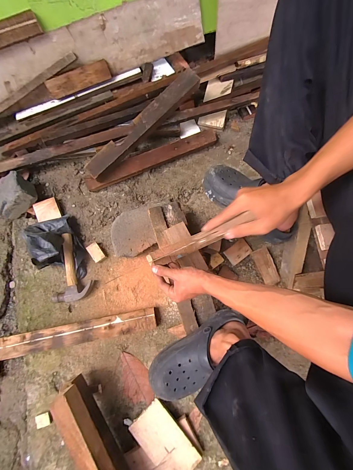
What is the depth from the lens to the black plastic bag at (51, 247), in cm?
66.7
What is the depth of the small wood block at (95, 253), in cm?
70.4
